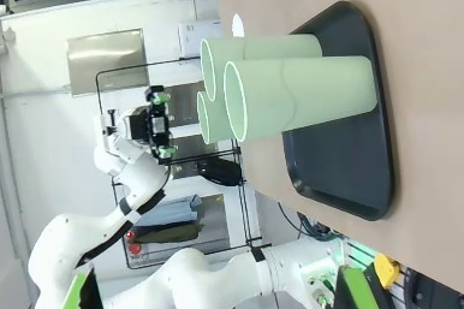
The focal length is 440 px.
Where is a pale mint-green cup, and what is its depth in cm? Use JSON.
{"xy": [274, 97], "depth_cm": 42.1}
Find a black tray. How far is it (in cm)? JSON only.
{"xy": [339, 159], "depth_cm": 58.3}
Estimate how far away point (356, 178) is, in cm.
54.1
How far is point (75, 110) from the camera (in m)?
4.227
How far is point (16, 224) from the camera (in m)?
4.037
